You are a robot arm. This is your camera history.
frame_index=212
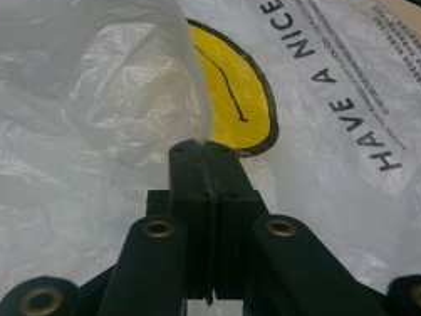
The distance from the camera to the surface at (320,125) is 257mm.
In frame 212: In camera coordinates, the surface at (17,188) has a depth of 196mm.
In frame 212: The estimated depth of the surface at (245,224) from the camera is 82mm.
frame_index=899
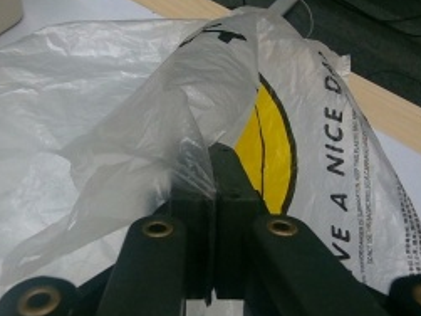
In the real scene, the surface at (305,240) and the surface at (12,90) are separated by 304mm, point to point.
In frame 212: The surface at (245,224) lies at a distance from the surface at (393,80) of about 225mm.
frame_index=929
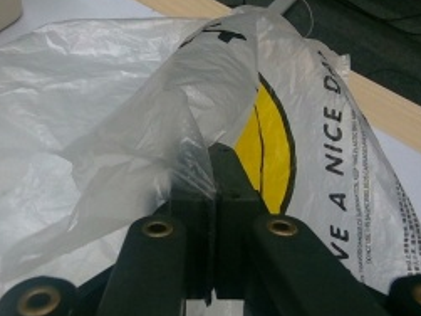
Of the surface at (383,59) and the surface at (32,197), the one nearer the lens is the surface at (32,197).
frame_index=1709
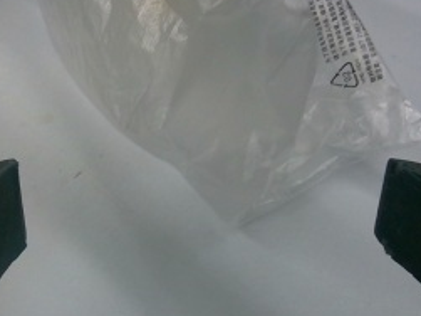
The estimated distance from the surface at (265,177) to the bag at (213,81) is 76mm.
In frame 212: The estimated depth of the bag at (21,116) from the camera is 213mm.
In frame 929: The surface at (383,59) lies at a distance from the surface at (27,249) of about 1609mm.
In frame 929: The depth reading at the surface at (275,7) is 1548mm.
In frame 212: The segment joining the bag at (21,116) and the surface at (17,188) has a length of 47mm.
